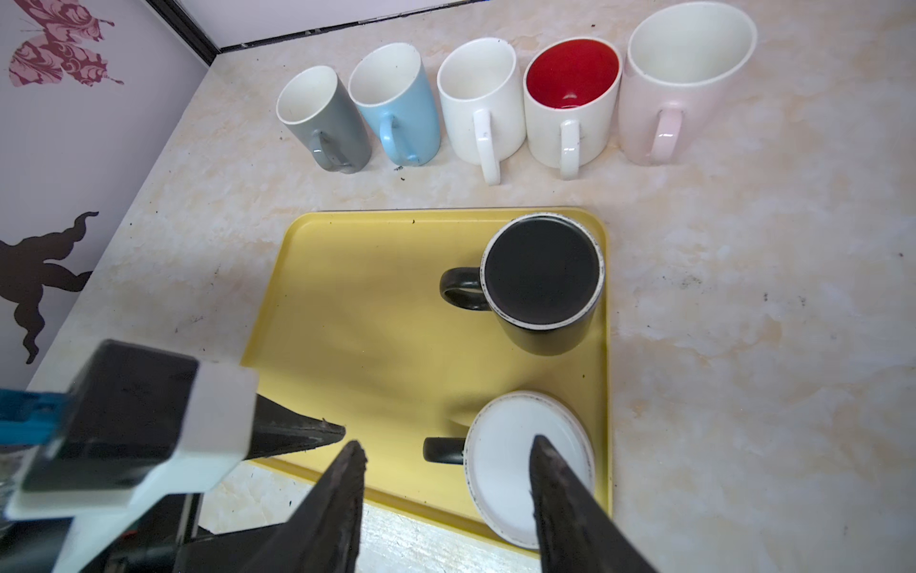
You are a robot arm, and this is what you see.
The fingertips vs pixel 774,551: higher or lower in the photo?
higher
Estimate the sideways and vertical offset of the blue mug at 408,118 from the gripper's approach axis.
4 cm left and 8 cm up
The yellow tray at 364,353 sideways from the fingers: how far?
9 cm left
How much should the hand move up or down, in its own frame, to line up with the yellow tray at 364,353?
13 cm down
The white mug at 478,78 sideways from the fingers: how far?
3 cm right
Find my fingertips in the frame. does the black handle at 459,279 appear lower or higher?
higher
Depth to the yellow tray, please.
34 cm
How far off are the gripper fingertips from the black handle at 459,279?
16 cm
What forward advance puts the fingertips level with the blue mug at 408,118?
30 cm
